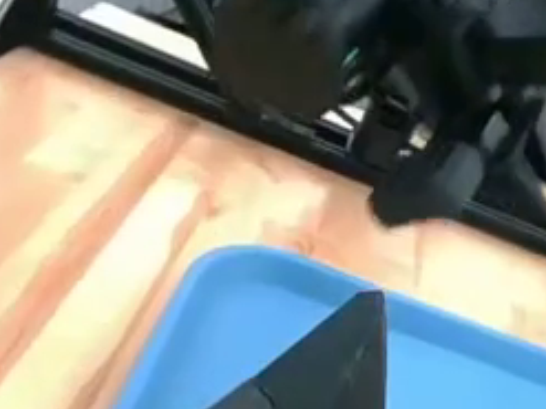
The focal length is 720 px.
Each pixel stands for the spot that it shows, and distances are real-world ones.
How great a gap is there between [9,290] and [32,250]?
38 mm

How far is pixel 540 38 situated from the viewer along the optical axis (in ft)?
0.989

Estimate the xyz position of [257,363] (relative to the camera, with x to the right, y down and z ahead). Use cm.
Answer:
(-0.7, 10.0, 46.2)

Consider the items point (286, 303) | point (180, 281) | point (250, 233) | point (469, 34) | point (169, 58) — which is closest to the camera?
point (469, 34)

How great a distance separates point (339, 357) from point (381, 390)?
17mm

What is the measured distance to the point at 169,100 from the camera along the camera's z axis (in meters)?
0.709

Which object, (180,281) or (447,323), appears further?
(447,323)

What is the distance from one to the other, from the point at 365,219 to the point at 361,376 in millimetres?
577

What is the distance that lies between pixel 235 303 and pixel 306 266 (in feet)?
0.197

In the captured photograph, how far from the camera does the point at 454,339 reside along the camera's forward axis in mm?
527

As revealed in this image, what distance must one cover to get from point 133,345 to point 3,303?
0.076m

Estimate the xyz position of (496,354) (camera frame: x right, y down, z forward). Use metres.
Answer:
(0.170, 0.115, 0.525)

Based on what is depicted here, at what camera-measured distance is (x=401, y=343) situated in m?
0.518

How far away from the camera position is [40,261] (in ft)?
1.586

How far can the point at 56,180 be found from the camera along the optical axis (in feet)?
1.831

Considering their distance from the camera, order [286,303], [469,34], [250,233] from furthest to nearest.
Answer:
[250,233] → [286,303] → [469,34]

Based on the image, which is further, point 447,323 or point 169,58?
point 169,58

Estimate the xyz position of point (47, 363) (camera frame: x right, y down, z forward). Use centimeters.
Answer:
(-11.8, 8.6, 41.8)

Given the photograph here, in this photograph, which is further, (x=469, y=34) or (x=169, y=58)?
(x=169, y=58)

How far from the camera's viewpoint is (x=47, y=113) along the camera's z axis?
2.064 ft

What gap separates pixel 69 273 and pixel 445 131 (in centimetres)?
26.9

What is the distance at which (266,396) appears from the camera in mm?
73

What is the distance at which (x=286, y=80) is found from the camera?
30.1cm
